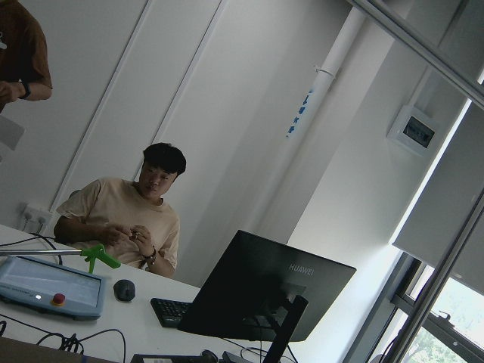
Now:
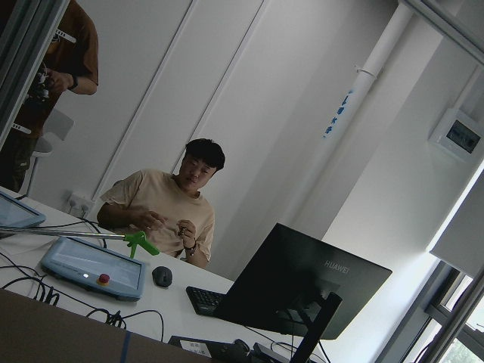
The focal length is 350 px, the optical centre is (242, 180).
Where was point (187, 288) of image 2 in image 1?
[152, 300]
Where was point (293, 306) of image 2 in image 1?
[260, 312]
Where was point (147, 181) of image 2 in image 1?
[105, 190]
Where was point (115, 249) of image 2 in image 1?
[72, 266]
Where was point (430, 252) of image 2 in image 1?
[393, 244]
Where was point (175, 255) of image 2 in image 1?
[139, 265]
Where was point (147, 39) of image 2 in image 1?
[101, 41]
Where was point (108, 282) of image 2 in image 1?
[63, 302]
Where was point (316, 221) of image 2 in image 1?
[282, 221]
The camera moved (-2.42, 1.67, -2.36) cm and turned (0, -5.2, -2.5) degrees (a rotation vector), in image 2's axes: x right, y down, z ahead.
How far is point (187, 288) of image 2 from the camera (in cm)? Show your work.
In image 1: (152, 300)
Lens distortion: small
Without the rotation = (152, 300) rotated by (0, 5.2, 2.5) degrees = (180, 294)
Shift in x = 180 - 187 = -7 px, too small to triangulate
Estimated depth ≈ 128.3 cm
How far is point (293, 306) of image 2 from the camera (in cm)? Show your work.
In image 1: (260, 312)
Lens distortion: small
Without the rotation = (260, 312) rotated by (0, 5.2, 2.5) degrees = (286, 314)
Shift in y = 314 - 306 = 8 px, too small to triangulate
Estimated depth ≈ 102.5 cm
